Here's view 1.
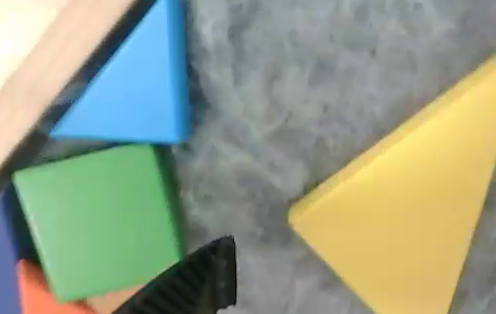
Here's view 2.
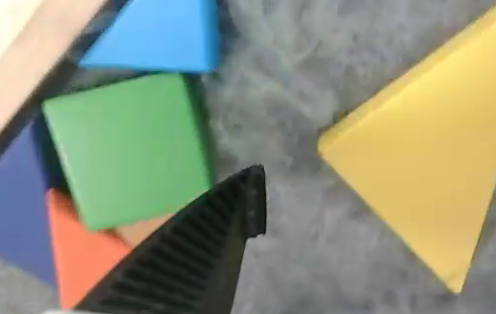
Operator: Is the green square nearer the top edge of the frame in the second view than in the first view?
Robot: Yes
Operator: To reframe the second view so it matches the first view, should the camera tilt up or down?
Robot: Up
